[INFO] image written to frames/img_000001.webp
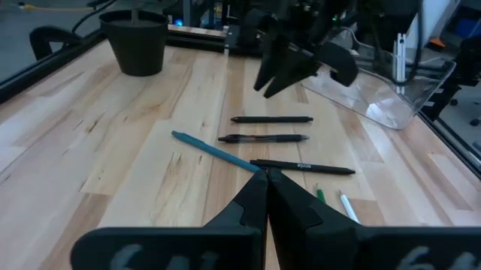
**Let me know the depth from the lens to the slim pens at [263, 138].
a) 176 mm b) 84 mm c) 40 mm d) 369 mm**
d

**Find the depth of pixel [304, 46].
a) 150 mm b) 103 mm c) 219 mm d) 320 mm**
d

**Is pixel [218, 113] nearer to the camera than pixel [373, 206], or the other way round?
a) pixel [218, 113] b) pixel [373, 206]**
b

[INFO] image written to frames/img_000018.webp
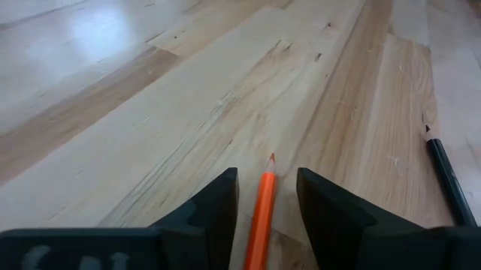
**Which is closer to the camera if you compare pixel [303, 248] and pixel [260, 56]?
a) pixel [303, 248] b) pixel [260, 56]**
a

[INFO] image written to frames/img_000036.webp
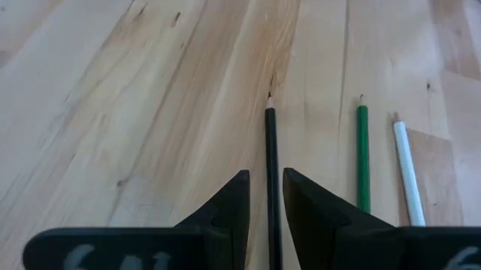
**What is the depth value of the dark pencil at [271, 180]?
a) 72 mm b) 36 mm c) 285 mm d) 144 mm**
d

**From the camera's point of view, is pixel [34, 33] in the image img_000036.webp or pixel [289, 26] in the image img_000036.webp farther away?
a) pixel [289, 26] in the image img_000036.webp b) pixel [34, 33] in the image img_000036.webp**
a

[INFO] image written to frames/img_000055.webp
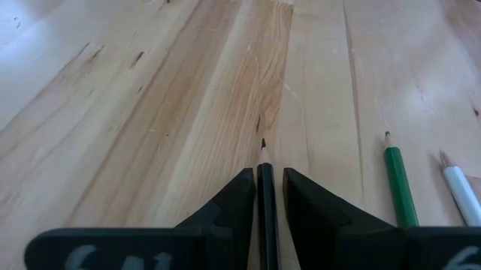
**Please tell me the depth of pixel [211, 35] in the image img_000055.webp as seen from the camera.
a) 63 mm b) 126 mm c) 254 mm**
b

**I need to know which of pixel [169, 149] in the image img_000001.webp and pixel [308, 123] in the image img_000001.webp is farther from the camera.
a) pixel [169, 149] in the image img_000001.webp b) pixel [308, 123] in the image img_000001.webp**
b

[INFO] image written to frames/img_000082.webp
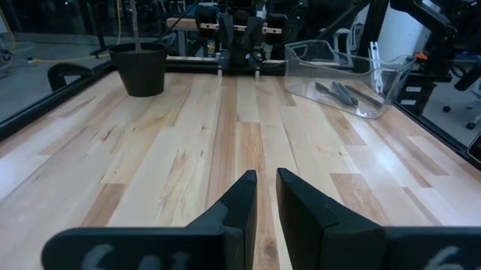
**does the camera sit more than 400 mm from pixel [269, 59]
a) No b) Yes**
b

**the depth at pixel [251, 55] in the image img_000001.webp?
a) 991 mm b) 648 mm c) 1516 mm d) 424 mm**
b

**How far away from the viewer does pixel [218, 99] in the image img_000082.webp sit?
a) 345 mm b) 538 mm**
b

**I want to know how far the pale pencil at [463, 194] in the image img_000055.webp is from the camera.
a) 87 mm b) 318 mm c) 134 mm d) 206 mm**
a

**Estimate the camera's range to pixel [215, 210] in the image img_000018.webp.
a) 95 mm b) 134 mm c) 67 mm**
c

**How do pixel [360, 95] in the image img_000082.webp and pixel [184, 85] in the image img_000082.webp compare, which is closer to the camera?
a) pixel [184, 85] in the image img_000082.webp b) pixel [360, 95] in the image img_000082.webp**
b

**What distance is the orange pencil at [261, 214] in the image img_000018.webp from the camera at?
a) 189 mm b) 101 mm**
b

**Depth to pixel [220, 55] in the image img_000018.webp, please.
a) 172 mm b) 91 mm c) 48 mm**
a

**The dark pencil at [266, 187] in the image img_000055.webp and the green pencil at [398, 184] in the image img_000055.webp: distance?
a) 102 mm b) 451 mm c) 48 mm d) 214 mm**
c

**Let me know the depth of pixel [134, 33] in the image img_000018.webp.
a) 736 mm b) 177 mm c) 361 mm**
b

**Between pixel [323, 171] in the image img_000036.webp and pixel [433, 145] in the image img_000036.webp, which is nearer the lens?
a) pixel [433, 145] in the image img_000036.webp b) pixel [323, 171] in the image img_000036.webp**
b

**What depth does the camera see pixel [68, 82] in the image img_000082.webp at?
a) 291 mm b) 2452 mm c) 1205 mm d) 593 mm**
d

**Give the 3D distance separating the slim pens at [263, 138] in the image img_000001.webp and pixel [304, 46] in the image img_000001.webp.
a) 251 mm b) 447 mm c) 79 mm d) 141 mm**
d

